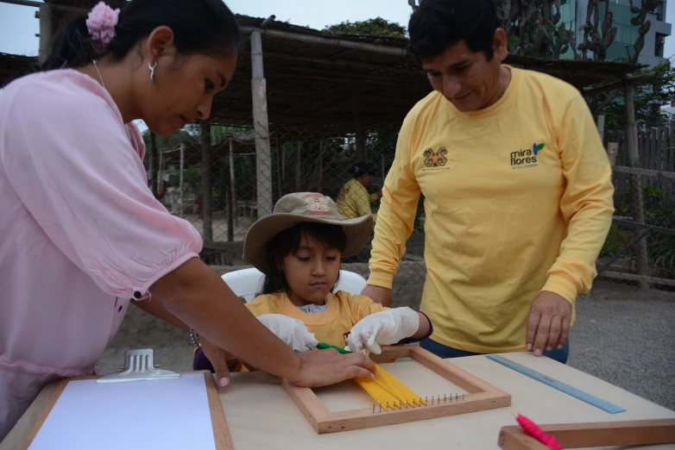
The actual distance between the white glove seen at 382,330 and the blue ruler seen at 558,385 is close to 35 cm.
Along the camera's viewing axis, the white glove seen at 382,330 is 156 cm out.
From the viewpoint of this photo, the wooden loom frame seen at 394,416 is 125 cm away.
